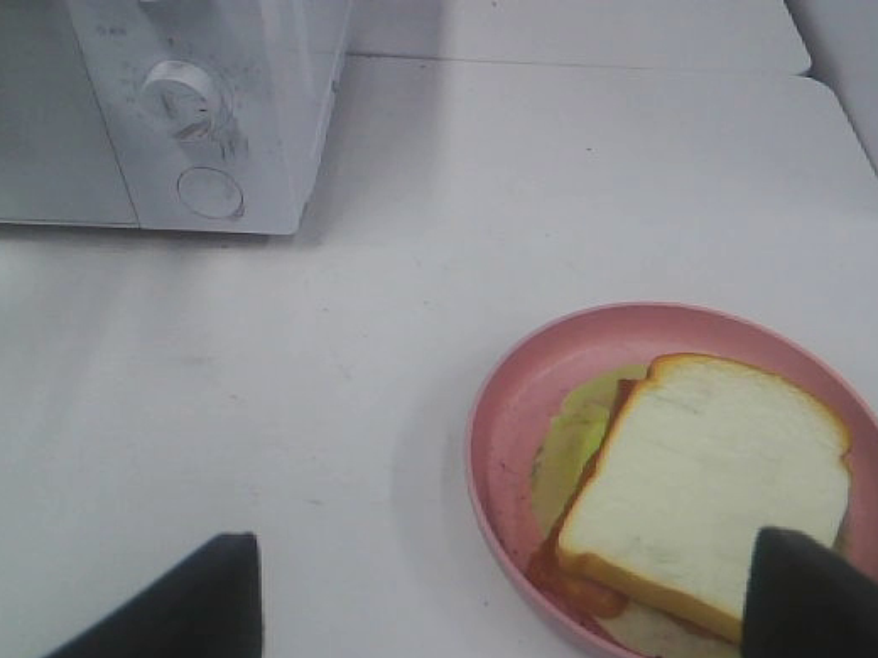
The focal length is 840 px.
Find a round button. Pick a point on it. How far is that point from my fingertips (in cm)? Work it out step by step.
Where the fingertips would meet: at (505, 591), depth: about 12.0 cm
Round button: at (210, 193), depth: about 48.6 cm
Ahead = object depth - fingertip depth = 48.6 - 12.0 = 36.6 cm
Right of the fingertips: about -16.9 cm
Down from the fingertips: about -13.4 cm
Straight-line distance = sqrt(ahead^2 + right^2 + down^2) = sqrt(36.6^2 + (-16.9)^2 + (-13.4)^2) = 42.5 cm
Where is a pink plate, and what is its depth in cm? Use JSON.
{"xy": [585, 345], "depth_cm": 46.0}
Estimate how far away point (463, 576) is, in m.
0.386
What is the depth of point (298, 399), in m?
0.449
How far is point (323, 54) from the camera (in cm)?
55.5
